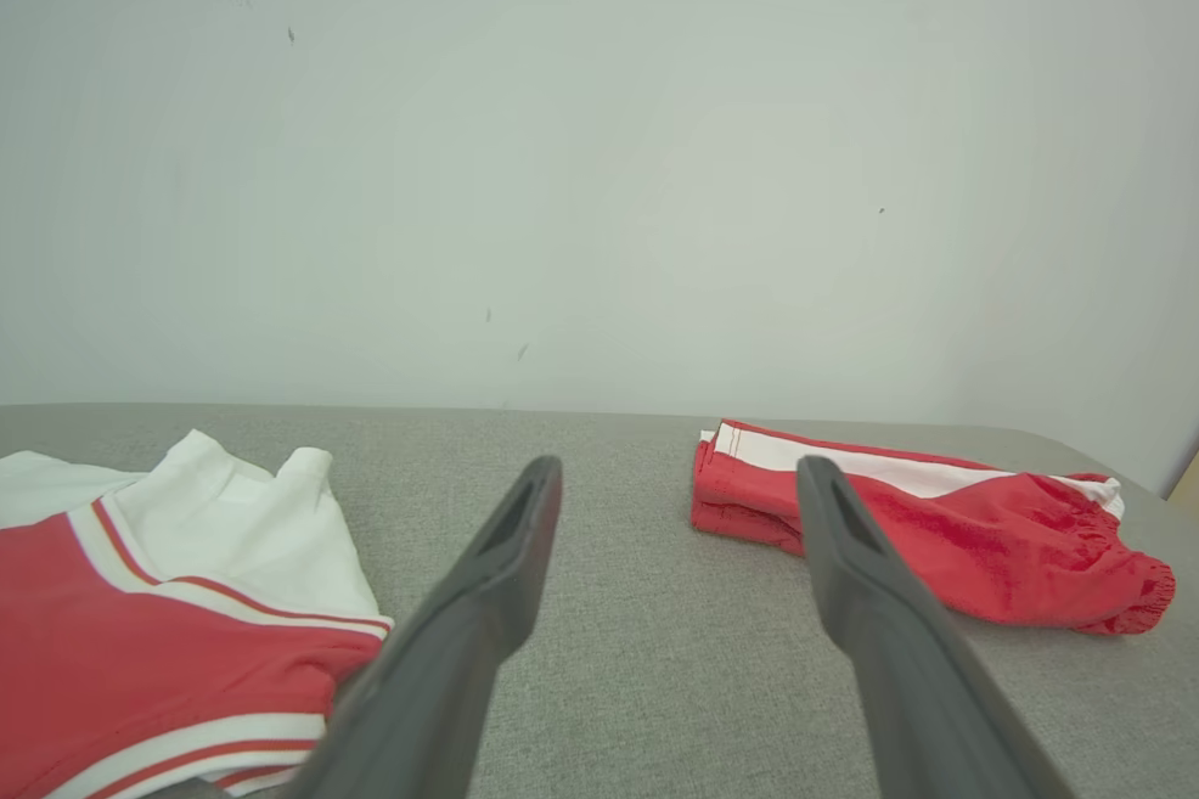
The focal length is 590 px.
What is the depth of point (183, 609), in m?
0.20
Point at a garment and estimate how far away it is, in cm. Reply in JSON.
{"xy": [1000, 534], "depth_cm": 32.2}
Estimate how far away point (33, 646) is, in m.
0.18
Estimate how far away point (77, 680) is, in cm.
17.5
